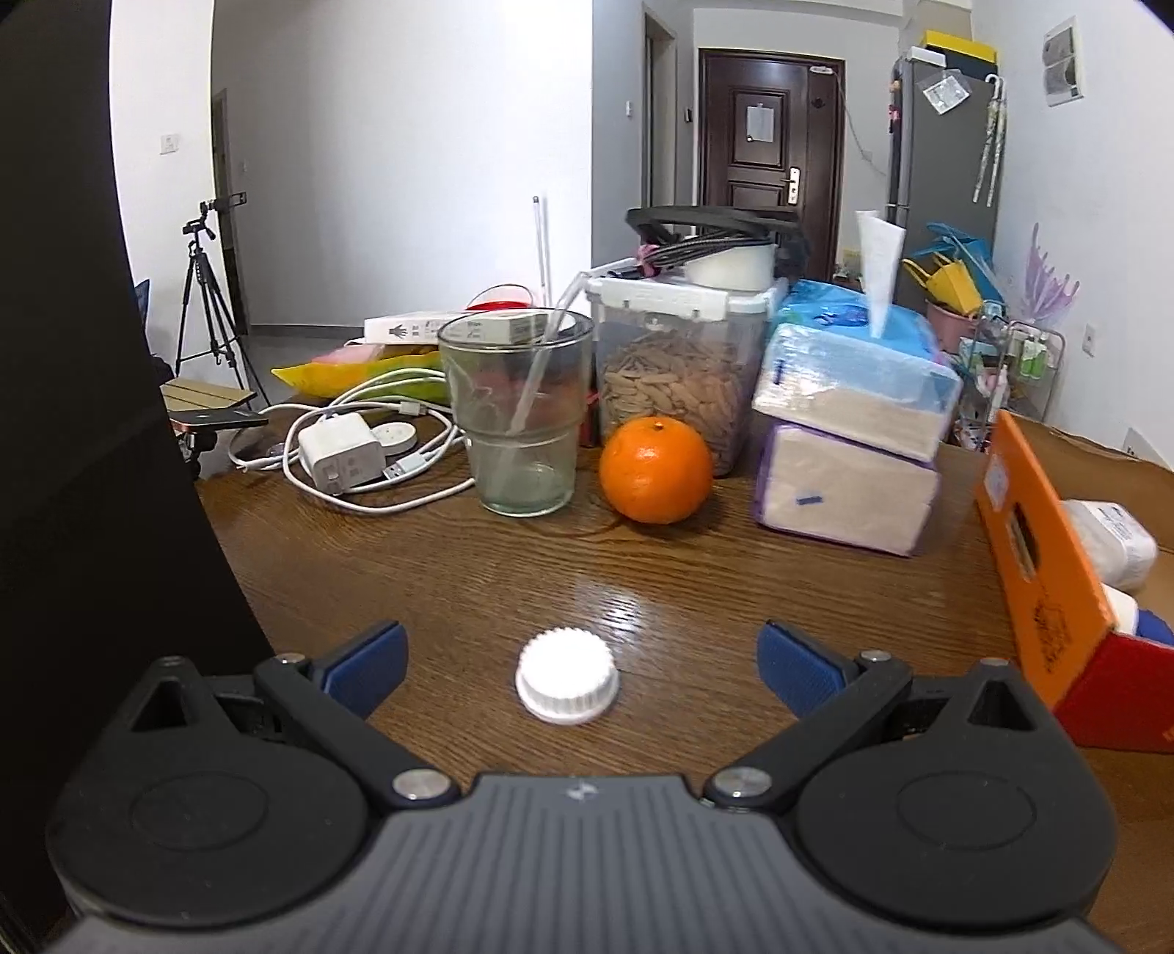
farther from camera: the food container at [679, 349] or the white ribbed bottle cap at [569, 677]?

food container

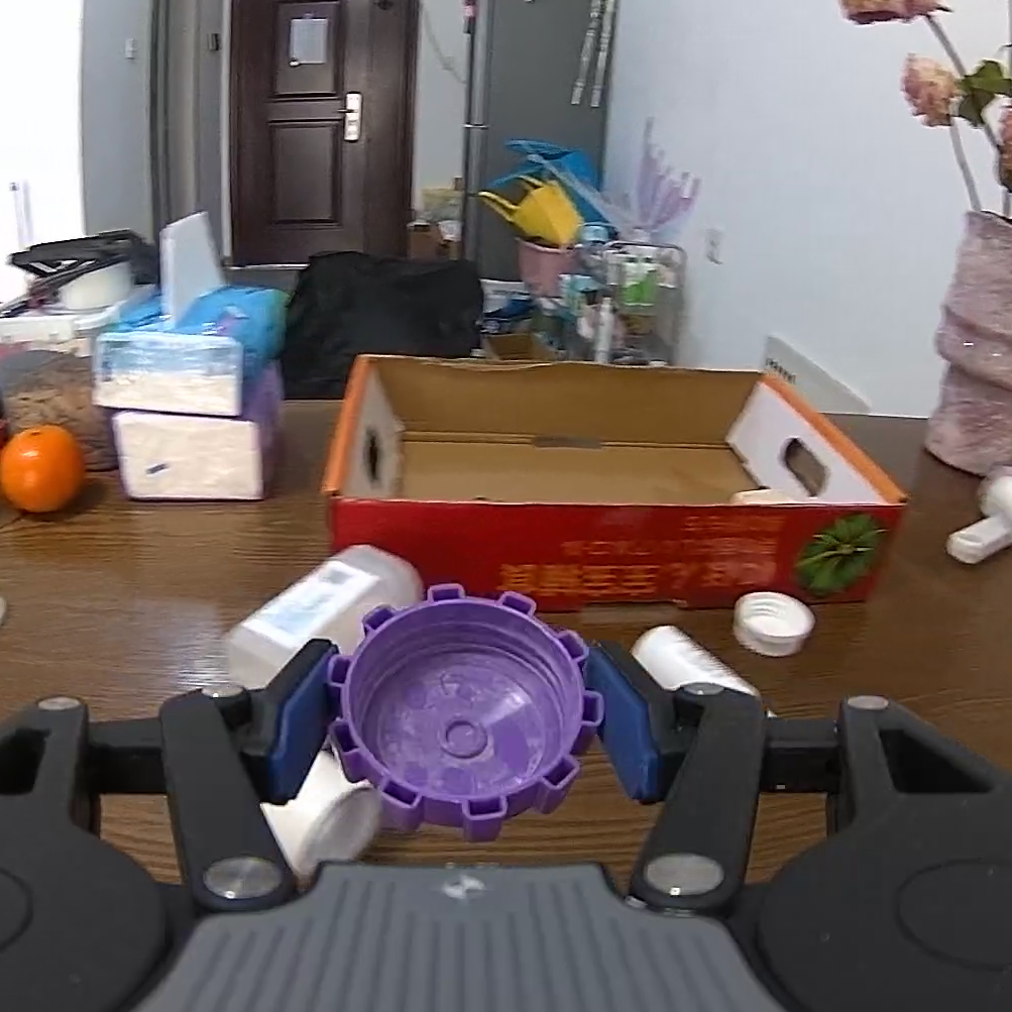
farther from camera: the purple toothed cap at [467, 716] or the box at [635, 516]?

box

